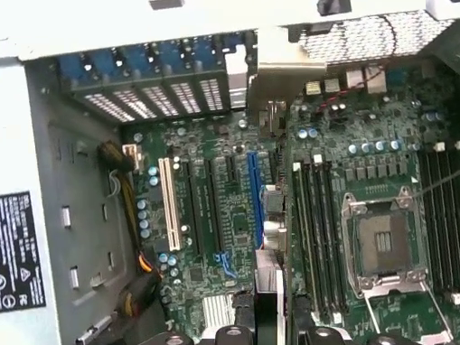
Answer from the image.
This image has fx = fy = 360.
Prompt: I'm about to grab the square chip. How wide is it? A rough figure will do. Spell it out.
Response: five centimetres

